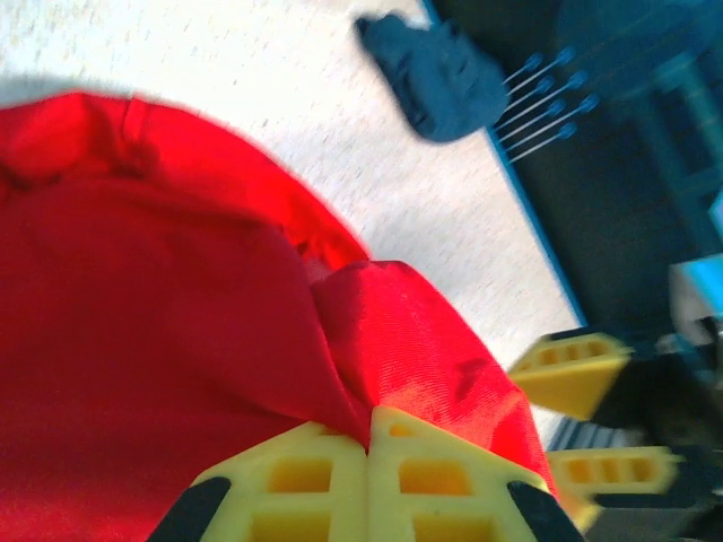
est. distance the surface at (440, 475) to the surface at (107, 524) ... 147 millimetres
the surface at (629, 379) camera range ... 226 millimetres
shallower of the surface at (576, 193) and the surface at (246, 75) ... the surface at (246, 75)
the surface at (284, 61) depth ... 406 millimetres
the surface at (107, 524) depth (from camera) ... 157 millimetres
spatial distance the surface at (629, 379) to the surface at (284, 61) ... 374 millimetres
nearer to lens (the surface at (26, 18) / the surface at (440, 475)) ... the surface at (440, 475)
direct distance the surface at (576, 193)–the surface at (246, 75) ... 496 millimetres
